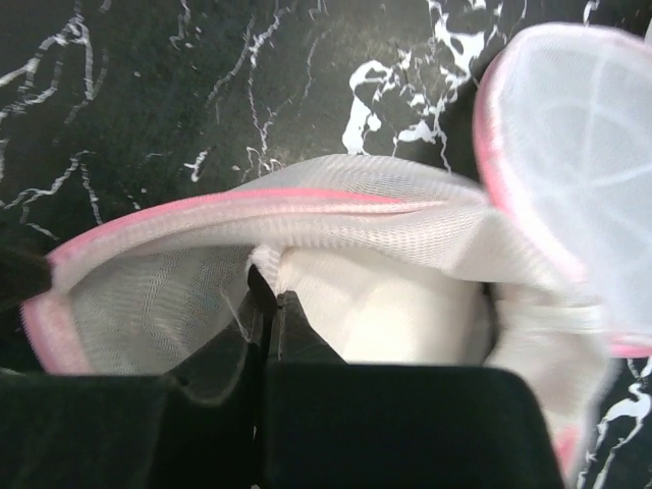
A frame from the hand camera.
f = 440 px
I'm trying to tell which is farther from the camera, the spot at [160, 344] or the spot at [247, 94]. Answer in JSON.
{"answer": "spot at [247, 94]"}

Check: the bra located at [382, 301] nearer than 40 cm to camera? Answer in JSON.
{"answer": true}

Along the viewing direction, how far away is the spot at [459, 318] (cm)? Answer in JSON.
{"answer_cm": 20.6}

ok so the spot at [340, 458] and the spot at [233, 363], which one is further away from the camera in this shot
Answer in JSON.
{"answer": "spot at [233, 363]"}

how far the bra located at [382, 301] from the spot at [233, 363]
Report lengths in cm. Answer in JSON.
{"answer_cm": 12.6}

Please tell me the depth of the spot at [498, 115] as seen from the camera. Report lengths in cm. Answer in JSON.
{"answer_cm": 20.4}

How far from the spot at [498, 115] is the spot at [129, 106] (cm)? Answer in JSON.
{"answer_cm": 17.6}

